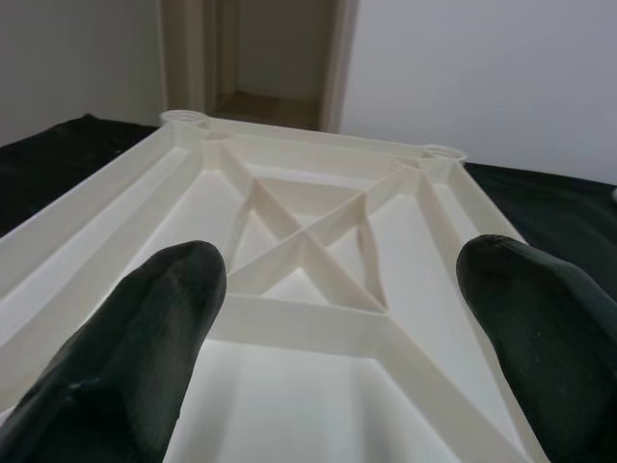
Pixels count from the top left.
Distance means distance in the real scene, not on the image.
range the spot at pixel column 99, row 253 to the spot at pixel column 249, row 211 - 125 mm
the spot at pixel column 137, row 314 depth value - 64 mm
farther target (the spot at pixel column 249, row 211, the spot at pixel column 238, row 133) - the spot at pixel column 238, row 133
